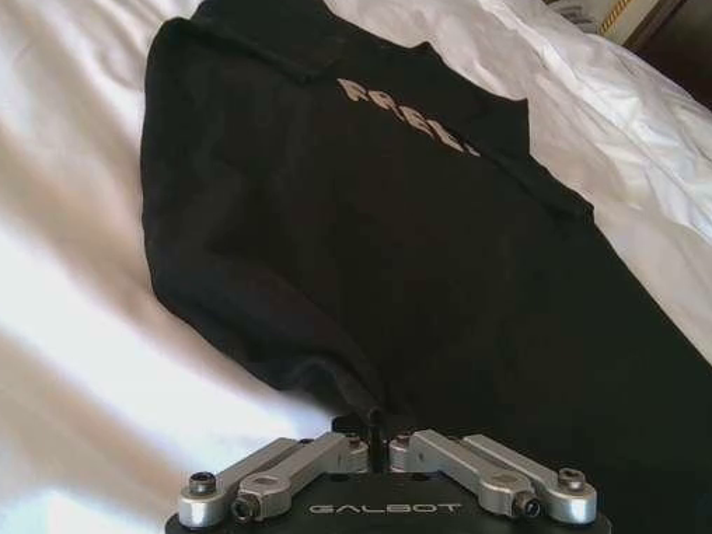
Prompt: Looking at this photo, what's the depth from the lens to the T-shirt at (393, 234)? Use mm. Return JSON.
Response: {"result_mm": 383}

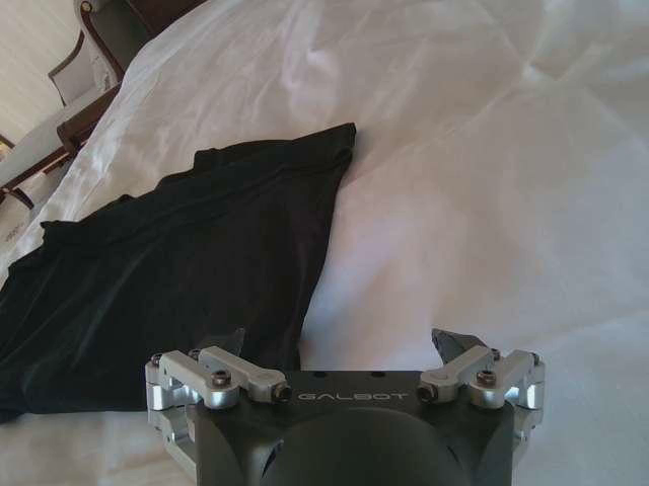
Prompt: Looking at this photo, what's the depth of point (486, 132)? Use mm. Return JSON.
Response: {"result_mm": 284}

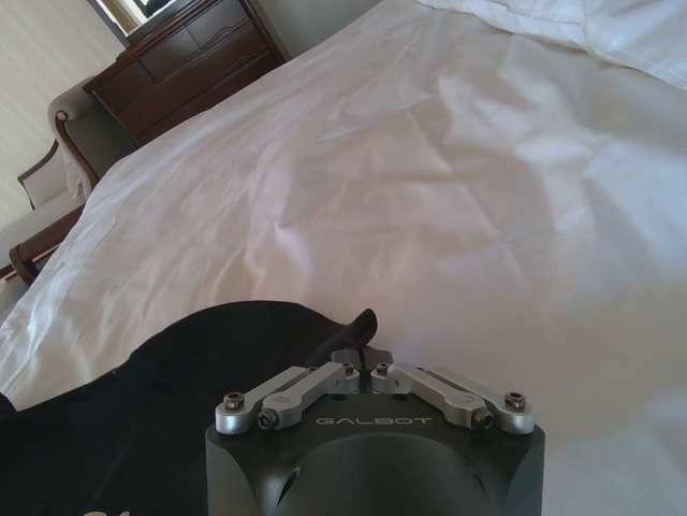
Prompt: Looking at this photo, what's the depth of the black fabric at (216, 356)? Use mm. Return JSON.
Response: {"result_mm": 387}

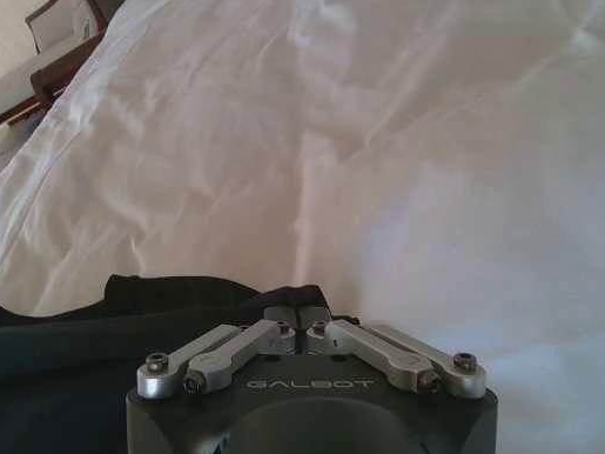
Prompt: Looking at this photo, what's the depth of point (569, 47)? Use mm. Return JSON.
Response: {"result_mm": 342}

